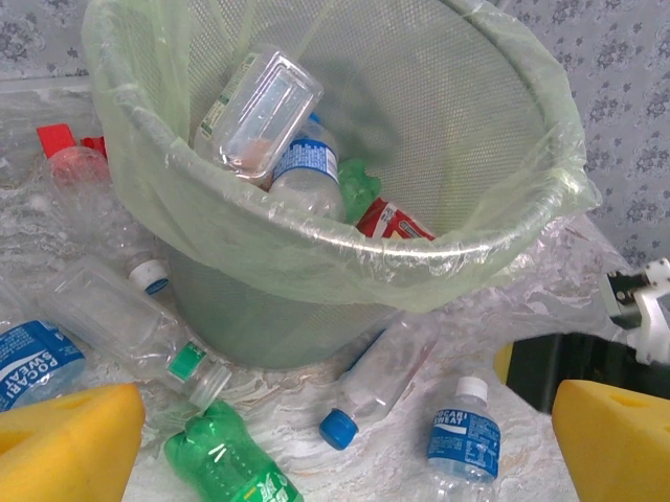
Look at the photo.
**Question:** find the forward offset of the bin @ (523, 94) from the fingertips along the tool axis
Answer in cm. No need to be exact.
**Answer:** 23 centimetres

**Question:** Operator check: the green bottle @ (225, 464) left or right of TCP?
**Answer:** left

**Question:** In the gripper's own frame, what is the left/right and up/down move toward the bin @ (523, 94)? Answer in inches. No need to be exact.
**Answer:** 5 inches to the right, then 2 inches up

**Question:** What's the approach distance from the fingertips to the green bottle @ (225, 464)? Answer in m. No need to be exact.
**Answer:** 0.14 metres

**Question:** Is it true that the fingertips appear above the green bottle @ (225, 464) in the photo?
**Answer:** yes

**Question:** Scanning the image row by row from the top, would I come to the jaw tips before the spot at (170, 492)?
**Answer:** yes

